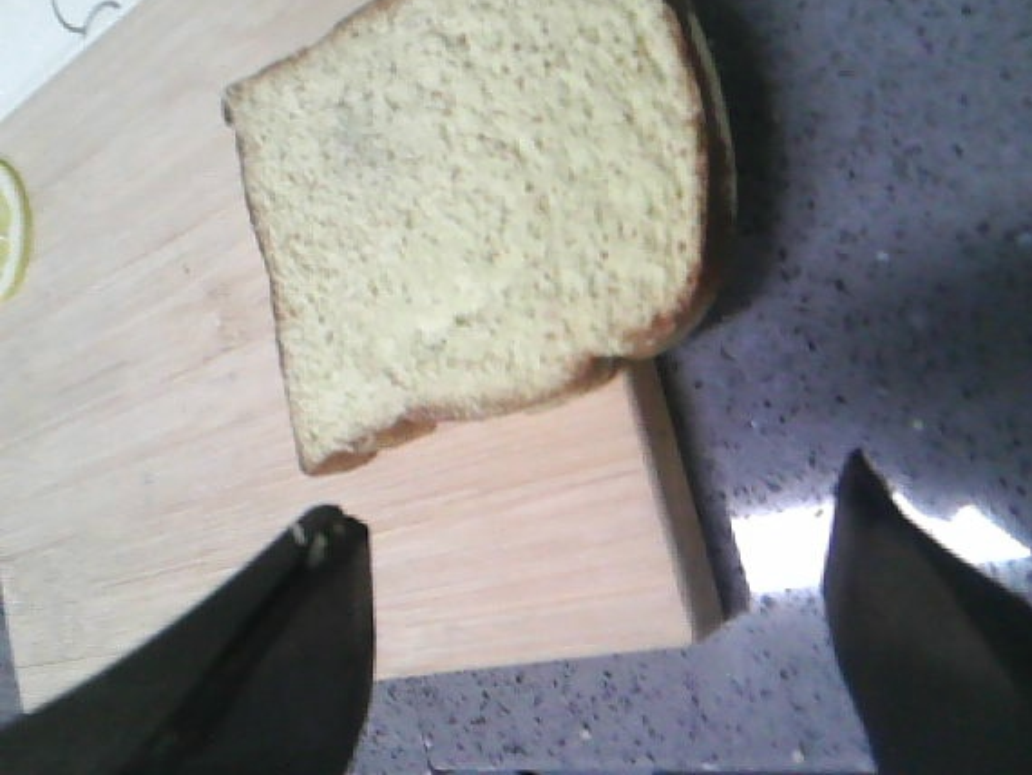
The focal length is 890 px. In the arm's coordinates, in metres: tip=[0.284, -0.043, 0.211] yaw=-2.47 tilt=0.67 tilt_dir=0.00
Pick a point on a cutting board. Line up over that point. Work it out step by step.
Cutting board: at (536, 535)
Spot straight below the gripper: (834, 467)
Offset right in the picture ≈ -0.073 m
Offset up in the picture ≈ -0.020 m
Picture right, in the arm's axes = (cos(yaw), sin(yaw)) = (cos(-2.47), sin(-2.47)) = (-0.783, -0.622)
Picture up, in the arm's axes = (-sin(yaw), cos(yaw)) = (0.622, -0.783)
Move = offset right × picture right + offset up × picture up = -0.073 × (-0.783, -0.622) + (-0.020) × (0.622, -0.783) = (0.045, 0.061) m
New position = tip + move = (0.284, -0.043) + (0.045, 0.061) = (0.329, 0.018) m
Length of the move = √(0.045² + 0.061²) = 0.076 m
Lined up before moving (within 0.02 m)? 0.076 ≥ 0.02, so no
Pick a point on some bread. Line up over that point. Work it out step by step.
Bread: at (489, 169)
Spot straight below the gripper: (834, 467)
Offset right in the picture ≈ -0.069 m
Offset up in the picture ≈ 0.072 m
Picture right, in the arm's axes = (cos(yaw), sin(yaw)) = (cos(-2.47), sin(-2.47)) = (-0.783, -0.622)
Picture up, in the arm's axes = (-sin(yaw), cos(yaw)) = (0.622, -0.783)
Move = offset right × picture right + offset up × picture up = -0.069 × (-0.783, -0.622) + 0.072 × (0.622, -0.783) = (0.099, -0.013) m
New position = tip + move = (0.284, -0.043) + (0.099, -0.013) = (0.383, -0.056) m
Length of the move = √(0.099² + (-0.013)²) = 0.100 m
Lined up before moving (within 0.02 m)? 0.100 ≥ 0.02, so no
